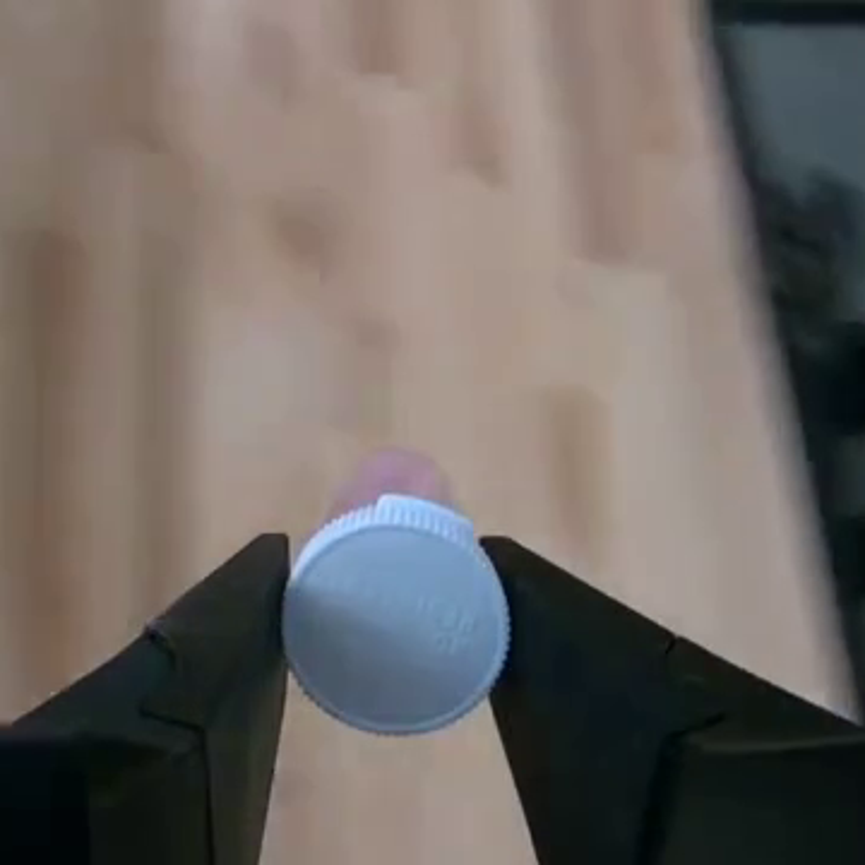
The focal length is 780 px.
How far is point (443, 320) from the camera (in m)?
0.408
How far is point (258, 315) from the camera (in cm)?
39.9
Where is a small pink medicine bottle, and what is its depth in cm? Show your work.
Location: (395, 611)
Opposite edges: (289, 664), (481, 549)
Span in the image = √((481 - 289)² + (664 - 549)²) = 224 px
Physical span ≈ 2.5 cm
Distance = focal length · physical span / span in the image = 780 · 2.5 / 224 = 8.7 cm
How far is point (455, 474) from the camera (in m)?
0.390
